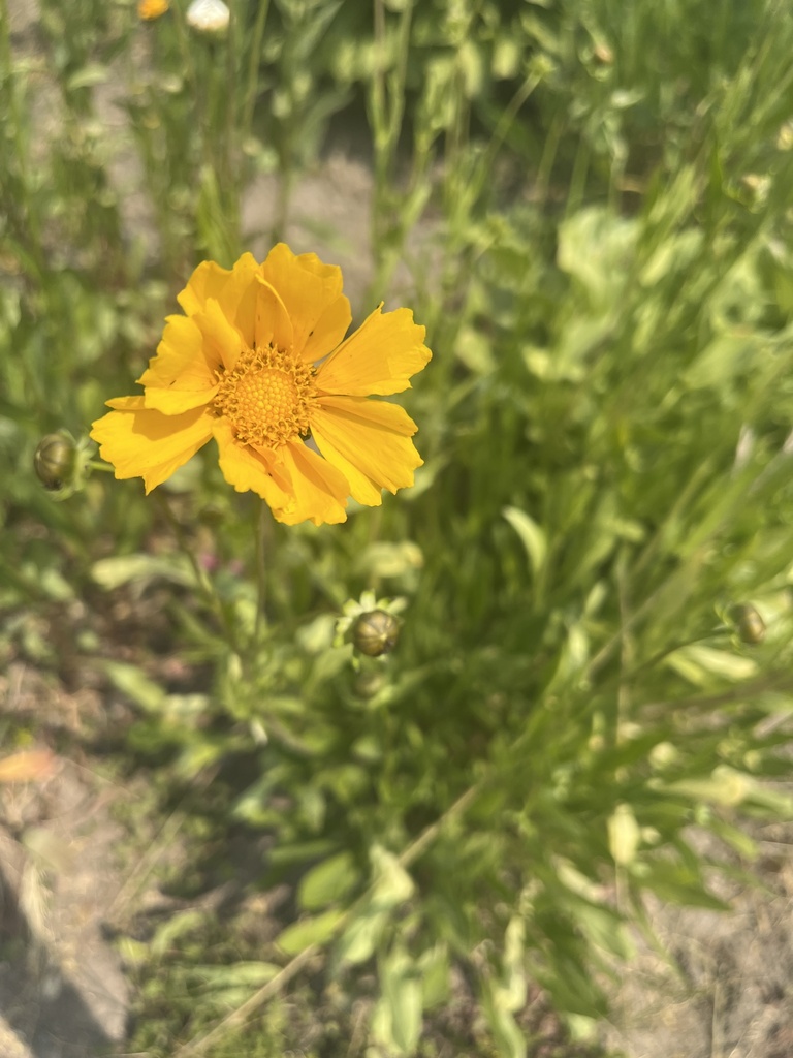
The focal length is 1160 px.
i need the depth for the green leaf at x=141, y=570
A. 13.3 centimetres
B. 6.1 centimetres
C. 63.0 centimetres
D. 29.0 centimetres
D. 29.0 centimetres
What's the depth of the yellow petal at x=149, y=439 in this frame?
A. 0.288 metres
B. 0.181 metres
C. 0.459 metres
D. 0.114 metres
B. 0.181 metres
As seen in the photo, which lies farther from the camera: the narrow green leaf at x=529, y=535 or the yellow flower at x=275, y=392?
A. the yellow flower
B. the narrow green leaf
B. the narrow green leaf
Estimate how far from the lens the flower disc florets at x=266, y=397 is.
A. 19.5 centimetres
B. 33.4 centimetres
A. 19.5 centimetres
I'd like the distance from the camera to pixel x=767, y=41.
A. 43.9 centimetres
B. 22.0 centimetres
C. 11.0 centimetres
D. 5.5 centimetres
B. 22.0 centimetres
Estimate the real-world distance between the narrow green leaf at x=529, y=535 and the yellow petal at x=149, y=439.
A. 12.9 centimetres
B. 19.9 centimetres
A. 12.9 centimetres
